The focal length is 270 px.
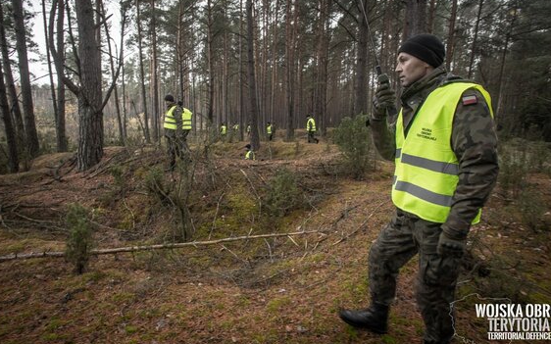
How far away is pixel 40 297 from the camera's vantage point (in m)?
2.39

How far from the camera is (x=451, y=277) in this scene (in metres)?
1.67

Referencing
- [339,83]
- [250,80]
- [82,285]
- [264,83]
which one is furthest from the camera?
[339,83]

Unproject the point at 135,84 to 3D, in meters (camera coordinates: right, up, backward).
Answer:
(-35.80, 22.38, -67.39)

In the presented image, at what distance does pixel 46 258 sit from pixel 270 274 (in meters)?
2.54

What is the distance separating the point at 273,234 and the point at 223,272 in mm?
943

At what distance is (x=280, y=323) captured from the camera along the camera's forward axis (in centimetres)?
222

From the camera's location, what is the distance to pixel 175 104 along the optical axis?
23.9 feet

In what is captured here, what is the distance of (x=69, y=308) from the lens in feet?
7.47

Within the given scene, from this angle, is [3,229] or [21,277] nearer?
[21,277]

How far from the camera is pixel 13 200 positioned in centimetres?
490

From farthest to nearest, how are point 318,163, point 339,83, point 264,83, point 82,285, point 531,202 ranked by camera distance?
point 339,83, point 264,83, point 318,163, point 531,202, point 82,285

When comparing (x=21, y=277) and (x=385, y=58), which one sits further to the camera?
(x=385, y=58)

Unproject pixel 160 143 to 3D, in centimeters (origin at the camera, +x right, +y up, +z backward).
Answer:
(-258, 64, -591)

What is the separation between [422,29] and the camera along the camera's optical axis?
631 cm

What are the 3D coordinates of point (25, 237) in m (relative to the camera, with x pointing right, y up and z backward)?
(-3.57, -0.94, -3.77)

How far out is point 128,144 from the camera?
664 centimetres

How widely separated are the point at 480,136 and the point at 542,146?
29.5 feet

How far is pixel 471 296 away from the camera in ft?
8.69

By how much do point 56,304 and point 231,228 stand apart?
2536 millimetres

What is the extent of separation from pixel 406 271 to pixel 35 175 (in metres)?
8.60

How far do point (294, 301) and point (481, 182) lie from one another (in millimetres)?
1841

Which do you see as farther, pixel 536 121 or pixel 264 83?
pixel 264 83
